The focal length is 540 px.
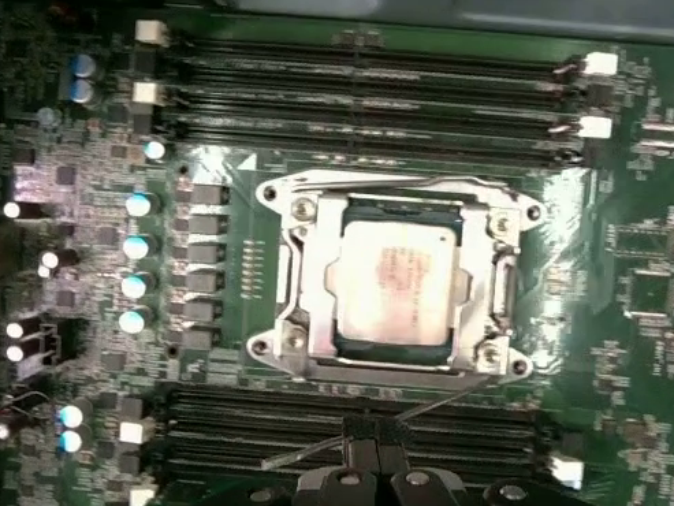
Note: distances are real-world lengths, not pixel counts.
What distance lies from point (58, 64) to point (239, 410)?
0.141 metres

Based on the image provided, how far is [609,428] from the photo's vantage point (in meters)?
0.197

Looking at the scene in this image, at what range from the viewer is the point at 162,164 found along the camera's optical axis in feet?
0.634

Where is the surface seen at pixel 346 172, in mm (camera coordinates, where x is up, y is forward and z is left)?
(28, 191, -3)

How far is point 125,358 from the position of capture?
20.0 cm

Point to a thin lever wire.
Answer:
(438, 402)

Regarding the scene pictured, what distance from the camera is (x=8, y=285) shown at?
0.650 ft

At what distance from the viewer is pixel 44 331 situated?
189mm

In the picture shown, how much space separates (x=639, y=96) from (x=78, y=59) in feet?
0.645

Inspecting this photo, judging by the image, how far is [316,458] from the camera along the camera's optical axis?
0.196 meters

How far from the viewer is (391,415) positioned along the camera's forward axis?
196 mm

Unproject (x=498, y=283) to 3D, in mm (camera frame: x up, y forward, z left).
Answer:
(-11, 188, -56)

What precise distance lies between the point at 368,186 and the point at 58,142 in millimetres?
113

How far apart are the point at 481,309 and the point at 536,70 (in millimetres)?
86

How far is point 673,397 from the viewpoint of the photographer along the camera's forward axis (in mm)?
197
